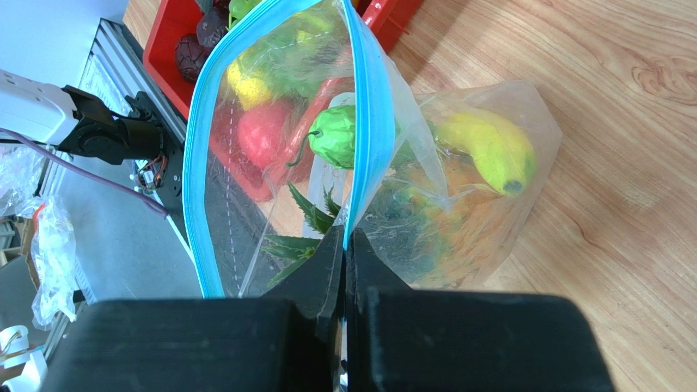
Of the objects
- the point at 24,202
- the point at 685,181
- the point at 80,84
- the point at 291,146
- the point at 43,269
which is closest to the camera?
the point at 291,146

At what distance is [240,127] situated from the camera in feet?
0.66

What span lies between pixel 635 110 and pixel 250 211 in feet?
0.94

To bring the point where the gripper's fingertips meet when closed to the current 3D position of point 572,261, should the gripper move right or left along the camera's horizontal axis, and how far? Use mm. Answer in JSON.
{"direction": "right", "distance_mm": 188}

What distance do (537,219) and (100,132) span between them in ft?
1.75

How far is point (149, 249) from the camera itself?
0.63 meters

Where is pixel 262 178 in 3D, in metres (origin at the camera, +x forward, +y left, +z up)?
(0.203, 0.047, 0.010)

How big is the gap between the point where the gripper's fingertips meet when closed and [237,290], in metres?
0.08

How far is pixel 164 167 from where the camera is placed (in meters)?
0.58

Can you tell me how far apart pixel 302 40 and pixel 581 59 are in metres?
0.23

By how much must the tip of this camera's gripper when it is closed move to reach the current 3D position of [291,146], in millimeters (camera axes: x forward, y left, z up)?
(48, 29, 44)

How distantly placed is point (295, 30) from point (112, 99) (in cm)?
65.8

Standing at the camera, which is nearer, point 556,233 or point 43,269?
point 556,233

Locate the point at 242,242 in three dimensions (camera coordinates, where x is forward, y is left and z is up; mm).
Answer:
(200, 58, -27)

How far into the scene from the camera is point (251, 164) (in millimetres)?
204

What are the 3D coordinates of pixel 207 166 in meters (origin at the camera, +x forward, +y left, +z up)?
(0.206, 0.081, 0.017)

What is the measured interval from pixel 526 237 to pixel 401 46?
8.56 inches

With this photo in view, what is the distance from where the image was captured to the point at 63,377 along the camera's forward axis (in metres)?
0.03

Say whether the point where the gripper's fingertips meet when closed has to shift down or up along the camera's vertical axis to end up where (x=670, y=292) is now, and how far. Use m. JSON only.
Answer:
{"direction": "down", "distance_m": 0.054}

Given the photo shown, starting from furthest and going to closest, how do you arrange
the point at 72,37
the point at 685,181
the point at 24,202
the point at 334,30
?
the point at 24,202
the point at 72,37
the point at 685,181
the point at 334,30

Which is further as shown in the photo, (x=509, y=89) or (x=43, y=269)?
(x=43, y=269)

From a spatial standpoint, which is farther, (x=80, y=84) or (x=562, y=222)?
(x=80, y=84)

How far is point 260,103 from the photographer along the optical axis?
0.20 metres

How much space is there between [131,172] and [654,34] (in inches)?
28.84

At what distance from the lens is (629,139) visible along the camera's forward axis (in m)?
0.26

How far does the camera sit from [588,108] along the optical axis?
0.896 feet

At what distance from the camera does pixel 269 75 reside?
0.19 meters
